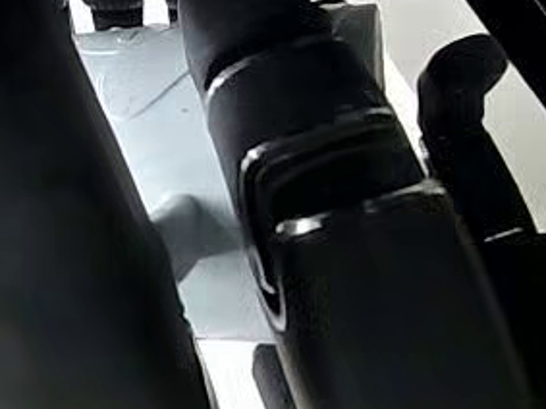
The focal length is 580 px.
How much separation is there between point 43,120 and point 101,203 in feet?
0.035

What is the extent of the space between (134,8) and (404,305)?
8.1cm

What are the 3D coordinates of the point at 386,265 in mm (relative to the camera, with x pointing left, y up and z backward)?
(-14, -8, -80)

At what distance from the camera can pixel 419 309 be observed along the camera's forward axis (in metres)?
0.082

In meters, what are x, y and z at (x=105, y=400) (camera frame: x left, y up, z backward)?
(0.018, -0.021, -0.064)

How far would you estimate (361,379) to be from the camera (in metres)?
0.084

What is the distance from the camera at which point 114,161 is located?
0.061 meters

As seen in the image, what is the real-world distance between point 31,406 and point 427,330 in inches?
1.95

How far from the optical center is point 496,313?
8.7 centimetres

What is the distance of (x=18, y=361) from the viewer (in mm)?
59

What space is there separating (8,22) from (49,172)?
1.4cm

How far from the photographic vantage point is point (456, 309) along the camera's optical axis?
8.3 cm

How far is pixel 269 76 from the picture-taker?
0.078 meters

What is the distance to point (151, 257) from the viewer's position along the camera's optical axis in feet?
0.217

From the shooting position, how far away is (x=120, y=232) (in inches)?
2.36

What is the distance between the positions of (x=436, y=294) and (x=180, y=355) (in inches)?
1.32

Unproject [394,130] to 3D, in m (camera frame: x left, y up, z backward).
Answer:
(-0.015, 0.010, -0.078)
